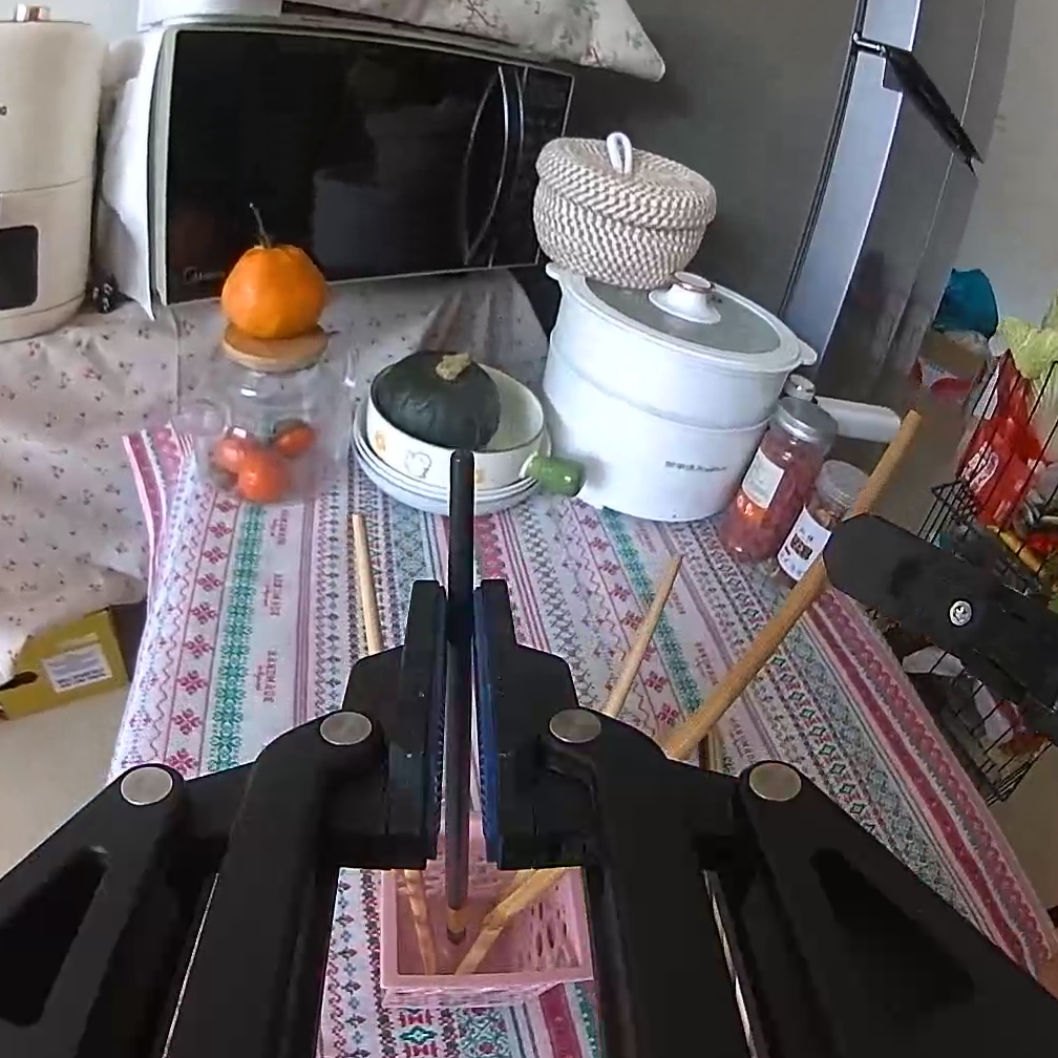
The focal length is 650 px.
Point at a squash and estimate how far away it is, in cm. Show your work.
Location: (437, 397)
Edge pixels: (371, 393), (501, 404)
Size in the image = sqrt((501 - 371)^2 + (404 - 393)^2) = 130 px
Actual size ≈ 10.7 cm
Distance = focal length * actual size / size in the image = 650 * 10.7 / 130 = 53.5 cm
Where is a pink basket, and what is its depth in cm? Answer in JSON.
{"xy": [542, 951], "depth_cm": 21.1}
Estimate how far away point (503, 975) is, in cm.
16.7
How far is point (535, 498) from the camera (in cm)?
58.2
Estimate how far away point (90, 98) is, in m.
0.457
